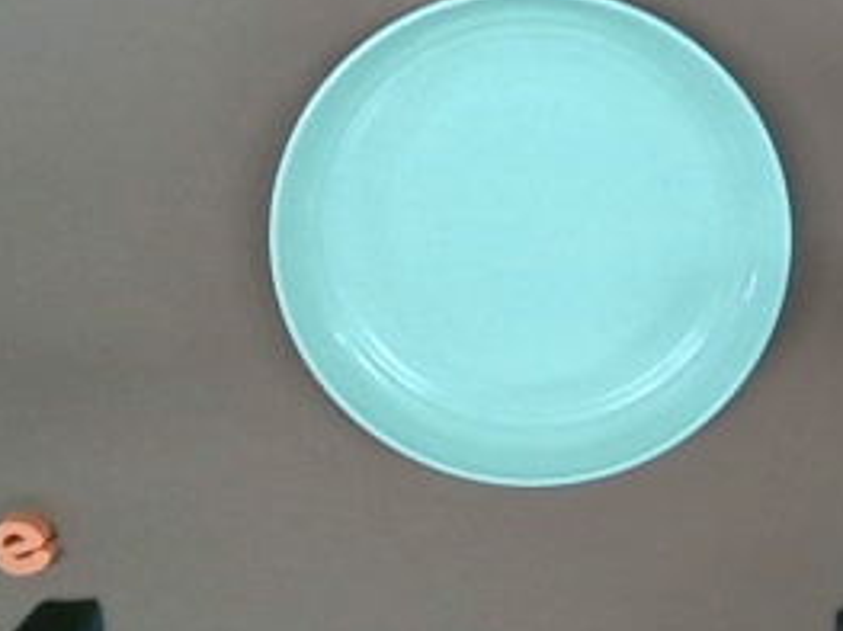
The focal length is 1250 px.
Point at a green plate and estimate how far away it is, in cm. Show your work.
Location: (530, 235)
Endpoints: (270, 237), (793, 237)
Size in pixels = 793 - 270 = 523 px
Actual size ≈ 20.0 cm
Depth = focal length · actual size / size in pixels = 1250 · 20.0 / 523 = 47.8 cm
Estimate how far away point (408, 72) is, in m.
0.470
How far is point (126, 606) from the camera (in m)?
0.540
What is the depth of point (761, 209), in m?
0.476
